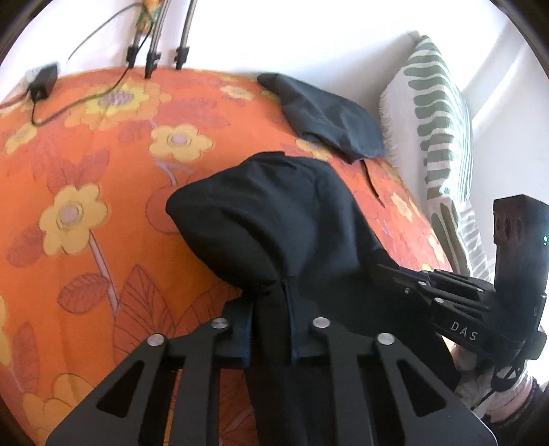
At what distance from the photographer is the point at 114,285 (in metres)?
0.10

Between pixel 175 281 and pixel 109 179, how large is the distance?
0.11m

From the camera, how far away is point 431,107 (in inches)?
14.62

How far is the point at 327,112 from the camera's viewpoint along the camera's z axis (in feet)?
1.19

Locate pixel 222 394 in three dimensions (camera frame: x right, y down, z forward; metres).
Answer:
(-0.029, 0.101, 0.096)

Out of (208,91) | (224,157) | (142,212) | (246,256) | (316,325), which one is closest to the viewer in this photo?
(316,325)

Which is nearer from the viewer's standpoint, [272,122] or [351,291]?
[351,291]

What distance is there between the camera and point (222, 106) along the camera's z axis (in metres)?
0.27

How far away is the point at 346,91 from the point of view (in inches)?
19.71

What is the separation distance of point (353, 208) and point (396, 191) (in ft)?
0.88

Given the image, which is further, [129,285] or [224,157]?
[224,157]

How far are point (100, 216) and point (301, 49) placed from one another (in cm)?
52.0

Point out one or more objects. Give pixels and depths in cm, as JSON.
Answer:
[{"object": "orange flowered bedspread", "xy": [103, 171], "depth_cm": 13.9}, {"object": "green-striped pillow", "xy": [439, 130], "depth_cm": 36.7}]

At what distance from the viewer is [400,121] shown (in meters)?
0.43

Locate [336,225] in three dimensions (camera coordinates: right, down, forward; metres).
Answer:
(0.052, -0.002, 0.162)

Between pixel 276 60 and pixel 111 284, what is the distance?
52.2 centimetres

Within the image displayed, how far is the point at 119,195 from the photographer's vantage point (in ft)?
0.45

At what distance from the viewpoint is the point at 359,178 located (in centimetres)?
31.7
